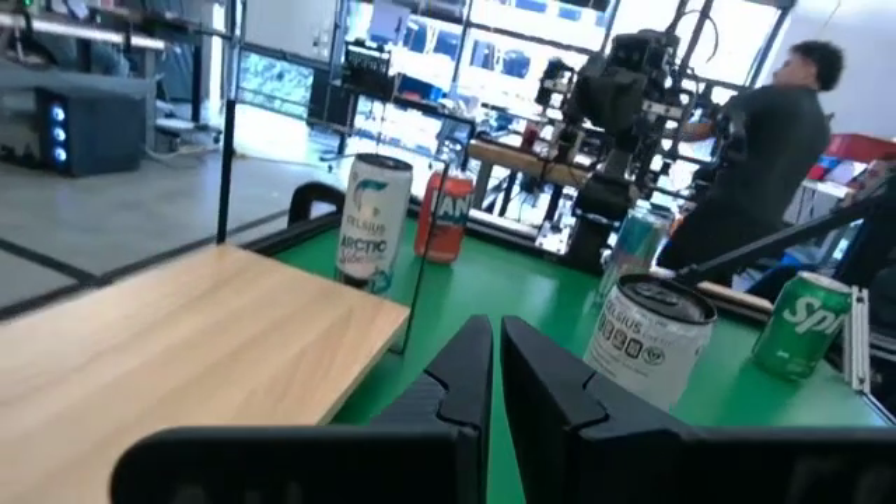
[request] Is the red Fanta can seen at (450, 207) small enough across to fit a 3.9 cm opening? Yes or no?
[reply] no
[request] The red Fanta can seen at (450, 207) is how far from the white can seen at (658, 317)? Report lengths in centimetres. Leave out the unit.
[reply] 41.1
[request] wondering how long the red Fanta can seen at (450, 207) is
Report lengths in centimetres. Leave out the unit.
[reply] 13.4
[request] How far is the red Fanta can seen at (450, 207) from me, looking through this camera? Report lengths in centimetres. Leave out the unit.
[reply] 62.5
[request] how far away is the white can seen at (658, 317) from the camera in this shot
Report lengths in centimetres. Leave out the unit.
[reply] 24.2
